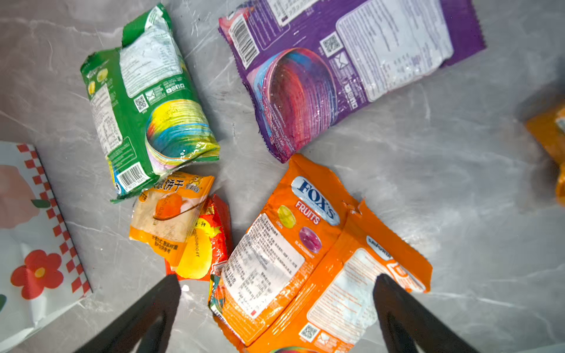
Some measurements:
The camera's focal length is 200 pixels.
A person faces the camera. To push the green packet seen at (154, 131) toward the orange packet seen at (295, 231), which way should they slide it, their right or left?
=> left
To tow the green packet seen at (154, 131) closer to the centre of the photo, which side of it should the rope be tied to, left or right?
=> right
Treating the picture as a map oriented with north at the top, which is further south: the purple grape packet seen at (322, 55) or the orange packet seen at (295, 231)?
=> the orange packet
Which of the purple grape packet seen at (322, 55) or the orange packet seen at (295, 231) leaves more empty space between itself and the bottom of the image?
=> the purple grape packet
